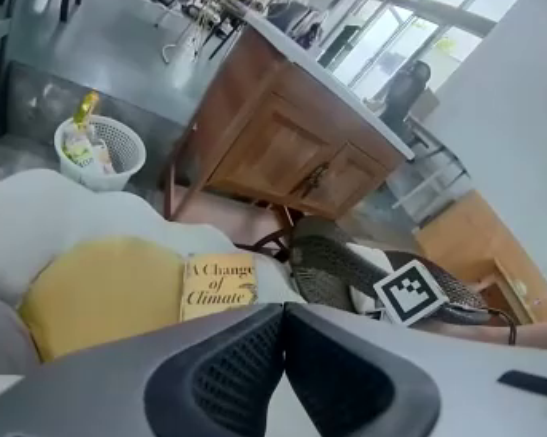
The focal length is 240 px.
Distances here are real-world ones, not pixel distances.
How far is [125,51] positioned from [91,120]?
626mm

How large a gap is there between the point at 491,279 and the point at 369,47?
15.222 ft

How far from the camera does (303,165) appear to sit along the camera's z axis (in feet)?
2.261

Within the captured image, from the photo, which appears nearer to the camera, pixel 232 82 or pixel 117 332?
pixel 117 332

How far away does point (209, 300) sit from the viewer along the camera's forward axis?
520mm

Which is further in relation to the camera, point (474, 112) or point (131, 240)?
point (474, 112)

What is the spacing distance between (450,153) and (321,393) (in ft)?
8.692

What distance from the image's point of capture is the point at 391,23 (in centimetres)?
360.3

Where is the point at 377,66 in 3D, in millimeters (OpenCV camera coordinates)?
(1914, -2790, 3748)

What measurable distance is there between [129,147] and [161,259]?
1.543ft

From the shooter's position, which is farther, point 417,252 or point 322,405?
point 417,252

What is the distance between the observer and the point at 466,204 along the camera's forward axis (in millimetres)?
2205

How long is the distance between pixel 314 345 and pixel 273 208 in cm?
109.4

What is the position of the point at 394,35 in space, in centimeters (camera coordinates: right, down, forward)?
(227.4, -339.4, 351.2)

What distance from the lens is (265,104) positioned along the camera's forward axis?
0.505m

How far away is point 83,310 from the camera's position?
1.276ft

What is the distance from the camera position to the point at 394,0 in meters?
3.467

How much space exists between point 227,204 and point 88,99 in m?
0.644

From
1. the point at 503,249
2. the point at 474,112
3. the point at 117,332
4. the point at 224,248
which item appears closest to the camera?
the point at 117,332

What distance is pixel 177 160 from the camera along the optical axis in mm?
919

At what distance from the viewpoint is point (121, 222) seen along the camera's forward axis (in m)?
0.581

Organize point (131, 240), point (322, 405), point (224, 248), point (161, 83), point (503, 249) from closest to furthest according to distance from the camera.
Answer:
1. point (322, 405)
2. point (131, 240)
3. point (224, 248)
4. point (161, 83)
5. point (503, 249)

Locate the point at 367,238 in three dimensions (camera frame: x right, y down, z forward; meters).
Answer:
(0.676, 0.152, 1.690)
